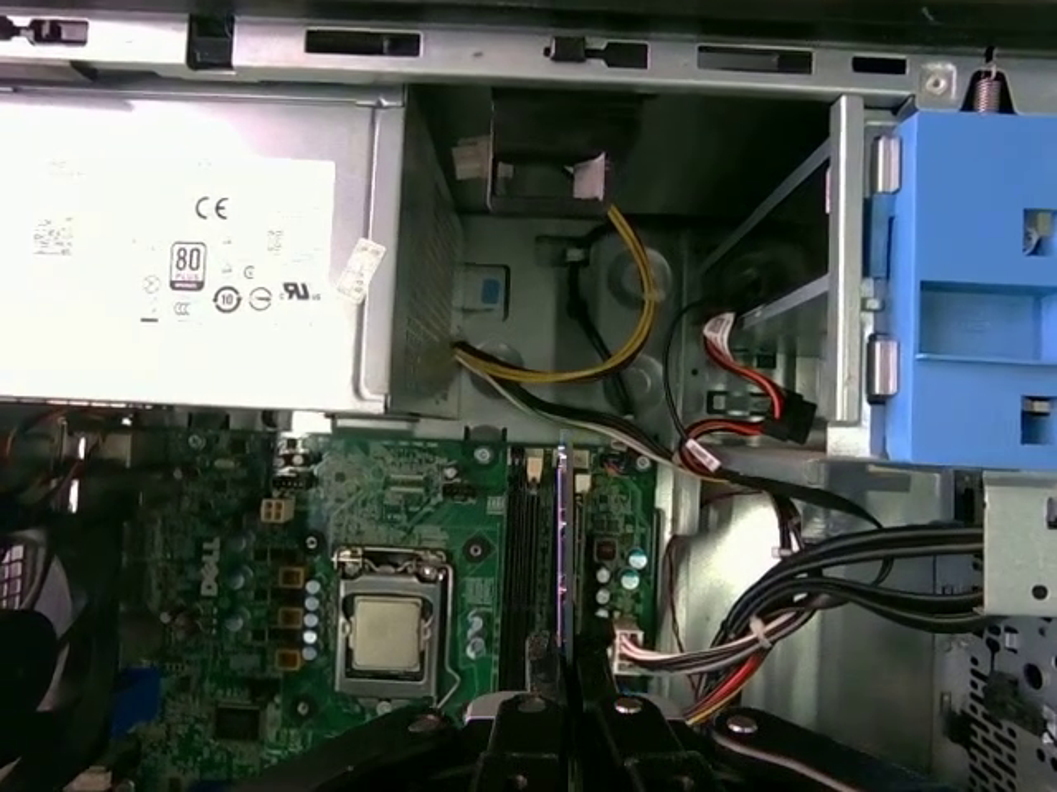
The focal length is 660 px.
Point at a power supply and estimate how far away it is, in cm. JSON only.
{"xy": [180, 248], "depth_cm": 16.0}
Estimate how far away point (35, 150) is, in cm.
16.1
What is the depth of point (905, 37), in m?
0.150
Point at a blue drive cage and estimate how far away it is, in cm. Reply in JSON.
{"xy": [973, 279], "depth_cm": 14.5}
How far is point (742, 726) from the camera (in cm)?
10.3
